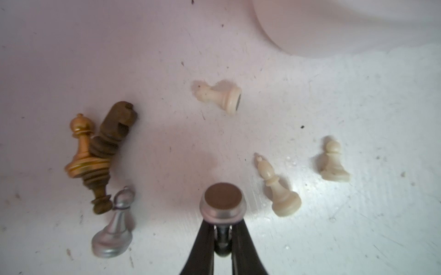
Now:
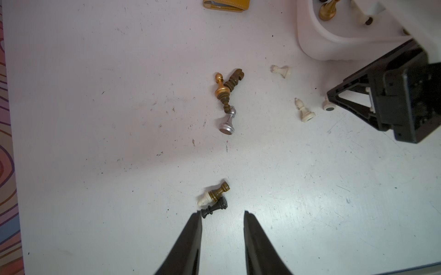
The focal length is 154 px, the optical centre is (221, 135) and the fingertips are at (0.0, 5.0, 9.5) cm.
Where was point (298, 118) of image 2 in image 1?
[266, 197]
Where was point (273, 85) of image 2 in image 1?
[206, 127]
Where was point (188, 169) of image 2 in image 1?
out of view
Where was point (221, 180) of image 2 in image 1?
out of view
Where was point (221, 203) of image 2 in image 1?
out of view
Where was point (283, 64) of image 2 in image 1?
[222, 75]
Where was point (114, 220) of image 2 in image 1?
out of view
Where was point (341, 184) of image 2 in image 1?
out of view
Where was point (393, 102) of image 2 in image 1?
out of view
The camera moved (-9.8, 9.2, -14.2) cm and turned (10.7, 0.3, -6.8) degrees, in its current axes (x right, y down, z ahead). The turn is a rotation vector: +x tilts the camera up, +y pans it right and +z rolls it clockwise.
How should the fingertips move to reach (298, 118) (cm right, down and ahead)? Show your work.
Match in image 1: (266, 197)
Lens distortion: small
Corrected for the turn = (266, 197) rotated by (-10.7, -0.3, 6.8) degrees = (260, 239)
Shift in y = 239 - 118 = 121 px
Pixels from centre = 239 - 135 = 104 px
Depth = (focal length * move down - pixels from centre * move ahead) / shift = (154 * 9.2 - 104 * (-14.2)) / 121 = (1416.8 - (-1476.8)) / 121 = 2893.6 / 121 = 23.9 cm
Right of the camera: about 12.0 cm
Down from the camera: about -2.4 cm
Offset = (right, down, depth) - fingertips = (12.0, -2.4, 23.9) - (0.0, 5.0, 9.5) = (12.0, -7.4, 14.4) cm
Between the fingers? no
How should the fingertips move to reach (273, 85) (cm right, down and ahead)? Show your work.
Match in image 1: (206, 127)
Lens distortion: small
Corrected for the turn = (206, 127) rotated by (-10.7, -0.3, 6.8) degrees = (204, 154)
Shift in x = 204 - 273 = -69 px
Pixels from centre = 204 - 221 = -17 px
Depth = (focal length * move right - pixels from centre * move ahead) / shift = (154 * (-9.8) - (-17) * (-14.2)) / (-69) = (-1509.2 - 241.4) / (-69) = -1750.6 / (-69) = 25.4 cm
Right of the camera: about 8.6 cm
Down from the camera: about -7.7 cm
Offset = (right, down, depth) - fingertips = (8.6, -7.7, 25.4) - (0.0, 5.0, 9.5) = (8.6, -12.7, 15.9) cm
Between the fingers? no
